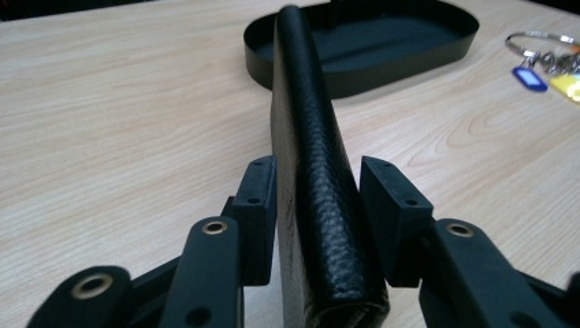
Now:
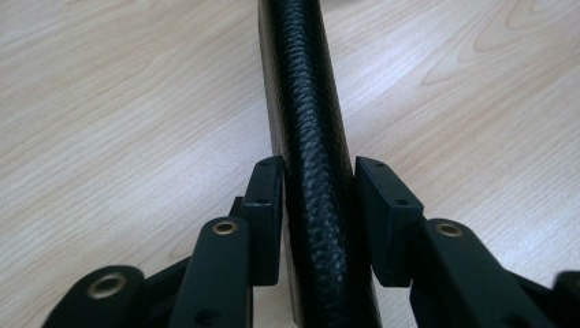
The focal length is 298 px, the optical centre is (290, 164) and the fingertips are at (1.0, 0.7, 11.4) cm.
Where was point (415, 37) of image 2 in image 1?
[398, 133]
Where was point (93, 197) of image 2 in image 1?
[88, 233]
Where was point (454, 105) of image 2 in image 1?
[437, 183]
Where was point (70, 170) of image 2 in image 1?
[72, 207]
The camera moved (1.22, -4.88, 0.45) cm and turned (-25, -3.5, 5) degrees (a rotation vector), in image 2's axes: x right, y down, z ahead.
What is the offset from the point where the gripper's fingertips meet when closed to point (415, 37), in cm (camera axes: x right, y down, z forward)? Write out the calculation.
Same point in image 1: (398, 133)
Lens distortion: small
With the camera's turn undone = (398, 133) rotated by (25, 3.5, -5) degrees = (430, -31)
Disparity in y = -31 − 37 = -68 px
Pixels from centre = -31 − 164 = -195 px
Depth = (focal length × move down − pixels from centre × move ahead) ÷ disparity = (298 × (-4.88) − (-195) × 0.45) ÷ (-68) = (-1454.24 − (-87.75)) ÷ (-68) = -1366.49 ÷ (-68) = 20.1 cm
Right of the camera = (x − centre x) × depth ÷ focal length = (415 − 290) × 20.1 ÷ 298 = 8.4 cm
Down from the camera = (y − centre y) × depth ÷ focal length = (37 − 164) × 20.1 ÷ 298 = -8.6 cm
Offset = (right, down, depth) − fingertips = (8.4, -8.6, 20.1) − (1.0, 0.7, 11.4) = (7.4, -9.3, 8.7) cm
Would the fingertips close on that exact spot? no
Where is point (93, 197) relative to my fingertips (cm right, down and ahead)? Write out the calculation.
Same point in image 1: (88, 233)
Lens distortion: small
With the camera's turn undone = (88, 233) rotated by (25, 3.5, -5) degrees = (117, 117)
Disparity in y = 117 − 197 = -80 px
Pixels from centre = 117 − 164 = -47 px
Depth = (focal length × move down − pixels from centre × move ahead) ÷ disparity = (298 × (-4.88) − (-47) × 0.45) ÷ (-80) = (-1454.24 − (-21.15)) ÷ (-80) = -1433.09 ÷ (-80) = 17.9 cm
Right of the camera = (x − centre x) × depth ÷ focal length = (93 − 290) × 17.9 ÷ 298 = -11.8 cm
Down from the camera = (y − centre y) × depth ÷ focal length = (197 − 164) × 17.9 ÷ 298 = 2.0 cm
Offset = (right, down, depth) − fingertips = (-11.8, 2.0, 17.9) − (1.0, 0.7, 11.4) = (-12.8, 1.3, 6.5) cm
Would the fingertips close on that exact spot? no
